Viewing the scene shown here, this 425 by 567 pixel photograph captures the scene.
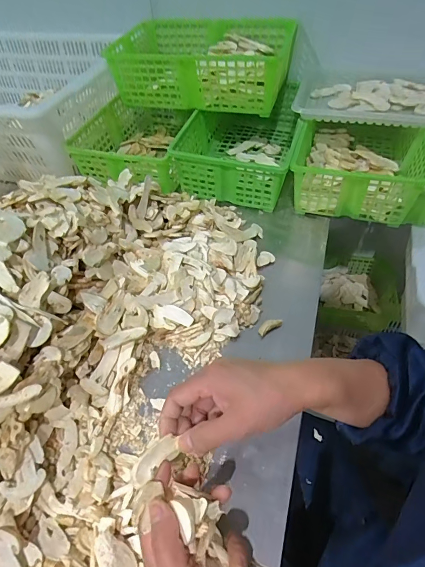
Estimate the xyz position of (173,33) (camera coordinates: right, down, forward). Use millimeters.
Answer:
(-89, -578, 816)

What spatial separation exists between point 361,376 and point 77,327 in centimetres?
33.3

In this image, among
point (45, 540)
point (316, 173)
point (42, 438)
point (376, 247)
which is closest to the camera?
point (45, 540)

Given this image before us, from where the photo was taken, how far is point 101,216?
21.30 inches

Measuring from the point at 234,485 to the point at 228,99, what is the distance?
65.5 cm

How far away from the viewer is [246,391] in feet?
1.030

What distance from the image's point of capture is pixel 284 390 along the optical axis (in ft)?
1.032

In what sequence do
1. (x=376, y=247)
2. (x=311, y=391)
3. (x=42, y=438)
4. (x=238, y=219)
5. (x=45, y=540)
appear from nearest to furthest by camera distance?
(x=311, y=391), (x=45, y=540), (x=42, y=438), (x=238, y=219), (x=376, y=247)

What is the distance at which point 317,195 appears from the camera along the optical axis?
628 millimetres

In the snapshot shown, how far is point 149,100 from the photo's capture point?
2.433ft

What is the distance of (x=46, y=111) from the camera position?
609 millimetres

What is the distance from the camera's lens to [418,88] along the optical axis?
70.1 centimetres

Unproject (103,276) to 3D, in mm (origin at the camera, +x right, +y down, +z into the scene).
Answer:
(-155, -10, 500)

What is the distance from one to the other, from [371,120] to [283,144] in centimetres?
23.6

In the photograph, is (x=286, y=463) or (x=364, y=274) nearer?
(x=286, y=463)

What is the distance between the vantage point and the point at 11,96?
3.343 ft

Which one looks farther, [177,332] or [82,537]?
[177,332]

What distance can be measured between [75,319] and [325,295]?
789 millimetres

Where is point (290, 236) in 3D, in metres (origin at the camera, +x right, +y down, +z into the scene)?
(0.137, -0.084, 0.623)

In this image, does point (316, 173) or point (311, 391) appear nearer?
point (311, 391)

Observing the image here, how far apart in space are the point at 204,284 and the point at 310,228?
0.790ft

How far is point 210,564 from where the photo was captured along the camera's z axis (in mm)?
297

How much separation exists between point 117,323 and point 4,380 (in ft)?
0.497
